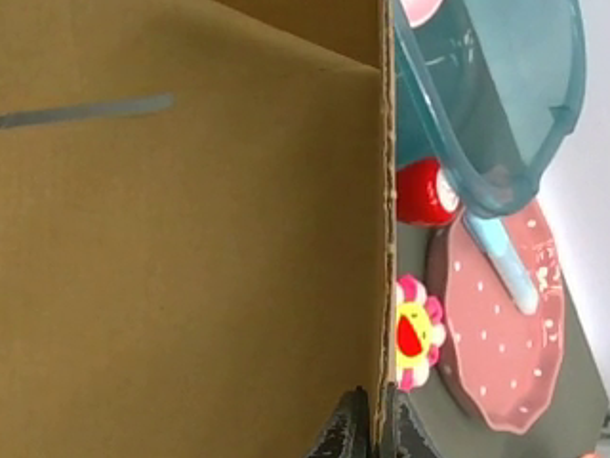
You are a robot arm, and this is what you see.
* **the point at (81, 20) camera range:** 0.211 m.
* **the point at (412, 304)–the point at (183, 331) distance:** 0.277 m.
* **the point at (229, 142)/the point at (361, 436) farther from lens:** The point at (229, 142).
